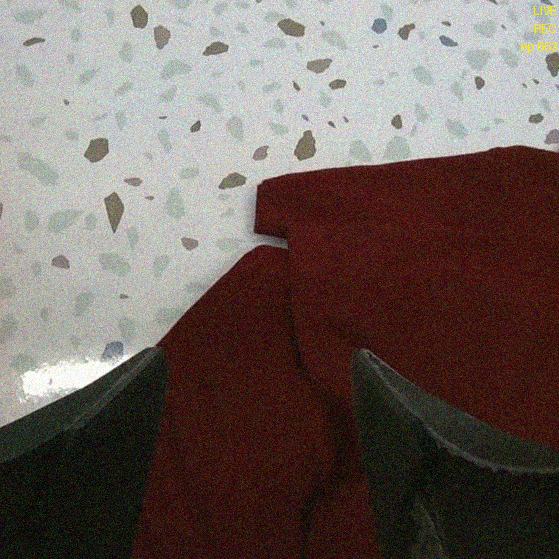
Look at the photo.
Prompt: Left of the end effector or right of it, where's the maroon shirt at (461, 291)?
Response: Right

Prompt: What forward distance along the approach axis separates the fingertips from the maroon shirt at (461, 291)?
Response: About 11.1 cm

